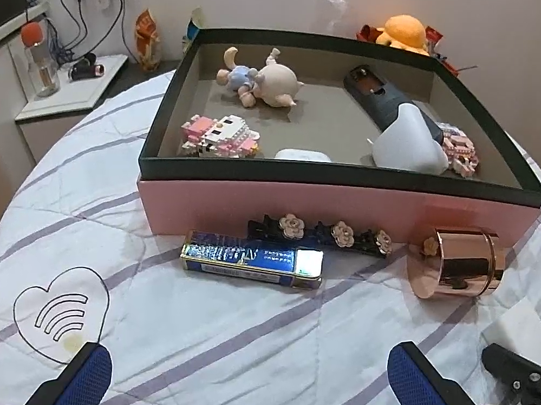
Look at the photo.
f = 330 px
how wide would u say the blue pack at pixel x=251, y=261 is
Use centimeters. roughly 2.2 centimeters
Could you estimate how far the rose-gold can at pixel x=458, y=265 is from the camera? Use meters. roughly 0.159 meters
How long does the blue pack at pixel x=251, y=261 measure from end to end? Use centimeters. roughly 7.9 centimeters
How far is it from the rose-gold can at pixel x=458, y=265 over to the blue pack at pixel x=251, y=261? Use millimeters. roughly 118 millimeters
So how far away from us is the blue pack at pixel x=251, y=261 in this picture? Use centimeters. roughly 18.3 centimeters
